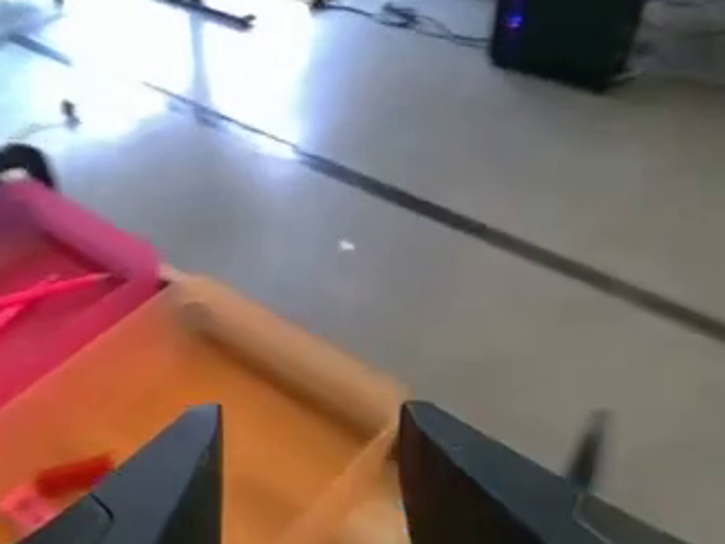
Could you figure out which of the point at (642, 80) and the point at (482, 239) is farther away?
the point at (642, 80)
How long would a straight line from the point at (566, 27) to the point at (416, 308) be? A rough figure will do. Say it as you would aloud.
five feet
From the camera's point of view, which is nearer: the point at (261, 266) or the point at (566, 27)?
the point at (261, 266)
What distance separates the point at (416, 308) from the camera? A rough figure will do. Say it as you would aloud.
six feet
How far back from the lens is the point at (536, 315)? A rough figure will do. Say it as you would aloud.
six feet
